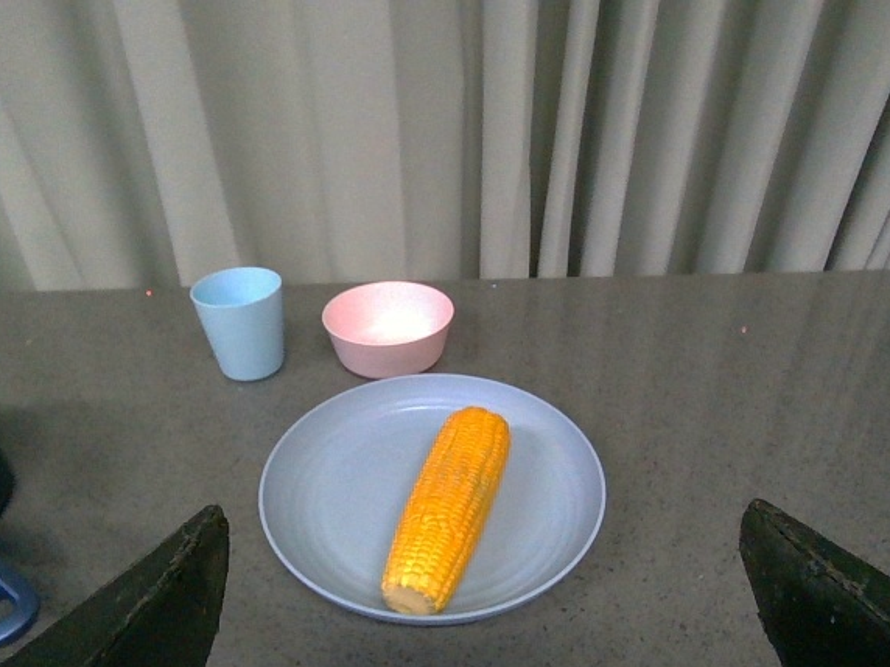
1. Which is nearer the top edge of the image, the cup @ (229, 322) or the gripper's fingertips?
The cup @ (229, 322).
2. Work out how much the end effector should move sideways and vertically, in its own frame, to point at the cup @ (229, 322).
Left by 17.4 centimeters, then down by 14.2 centimeters.
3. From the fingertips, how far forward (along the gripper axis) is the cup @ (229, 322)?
38.3 centimeters.
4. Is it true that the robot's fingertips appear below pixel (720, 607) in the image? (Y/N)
N.
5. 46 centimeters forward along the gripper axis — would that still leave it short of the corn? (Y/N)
N.
